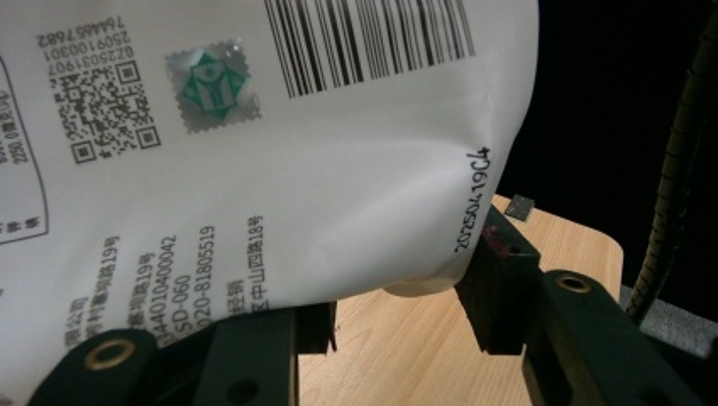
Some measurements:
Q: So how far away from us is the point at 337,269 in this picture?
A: around 6.2 centimetres
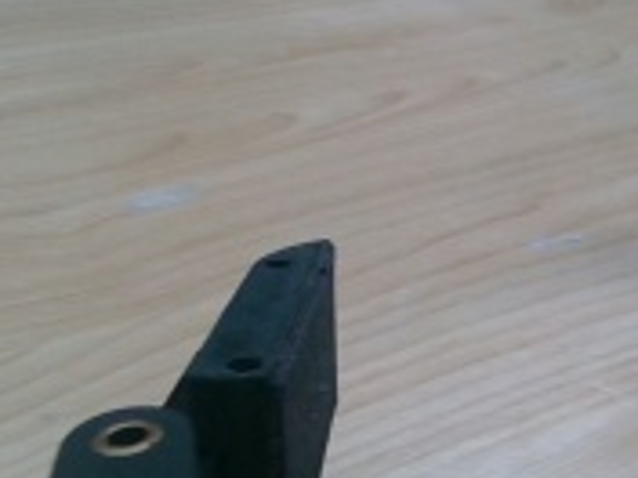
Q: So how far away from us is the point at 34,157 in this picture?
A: around 28.7 centimetres
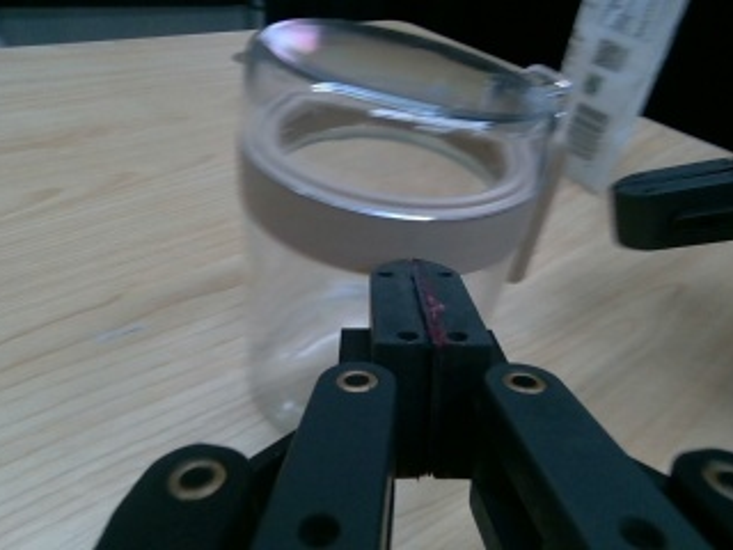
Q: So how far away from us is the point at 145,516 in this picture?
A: around 5.1 centimetres
